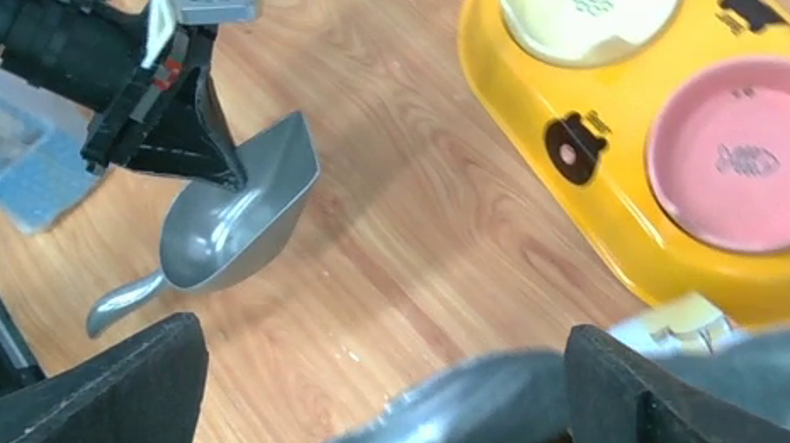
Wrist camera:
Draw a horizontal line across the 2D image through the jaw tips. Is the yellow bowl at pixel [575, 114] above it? Yes
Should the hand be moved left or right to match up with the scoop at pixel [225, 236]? Left
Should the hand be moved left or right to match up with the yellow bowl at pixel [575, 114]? Right
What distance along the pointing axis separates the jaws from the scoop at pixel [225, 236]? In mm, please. 211 millimeters
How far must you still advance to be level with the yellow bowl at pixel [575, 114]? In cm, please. 31 centimeters
